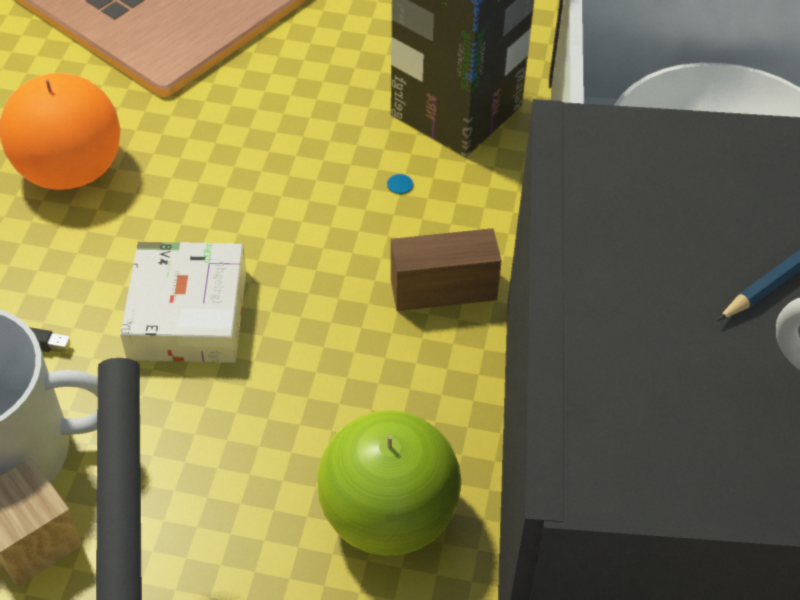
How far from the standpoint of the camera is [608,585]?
2.004 ft

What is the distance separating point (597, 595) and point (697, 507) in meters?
0.074

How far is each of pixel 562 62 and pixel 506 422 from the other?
10.44 inches

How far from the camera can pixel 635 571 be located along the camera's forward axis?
0.598m

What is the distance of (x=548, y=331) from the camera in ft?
2.094

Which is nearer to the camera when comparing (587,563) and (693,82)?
(587,563)

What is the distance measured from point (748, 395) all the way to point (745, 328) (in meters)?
0.040

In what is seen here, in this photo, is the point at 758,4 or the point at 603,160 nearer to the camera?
the point at 603,160

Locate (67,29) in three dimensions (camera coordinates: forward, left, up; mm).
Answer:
(1041, 266, 216)

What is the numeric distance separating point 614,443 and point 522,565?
7.2cm

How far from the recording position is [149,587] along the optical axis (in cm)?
75.4

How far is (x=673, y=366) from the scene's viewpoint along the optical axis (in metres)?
0.627

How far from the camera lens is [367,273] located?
90.1cm

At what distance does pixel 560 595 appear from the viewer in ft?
2.043

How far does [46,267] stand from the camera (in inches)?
35.47

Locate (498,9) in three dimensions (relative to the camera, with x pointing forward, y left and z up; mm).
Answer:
(887, -67, 198)
